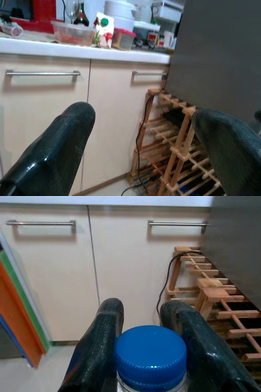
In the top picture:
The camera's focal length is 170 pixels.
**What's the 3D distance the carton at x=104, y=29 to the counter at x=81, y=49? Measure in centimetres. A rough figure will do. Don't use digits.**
thirteen centimetres

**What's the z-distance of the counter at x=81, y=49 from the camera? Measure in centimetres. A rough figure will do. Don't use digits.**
fifty-six centimetres

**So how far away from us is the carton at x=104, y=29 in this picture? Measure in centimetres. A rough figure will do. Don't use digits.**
sixty-two centimetres

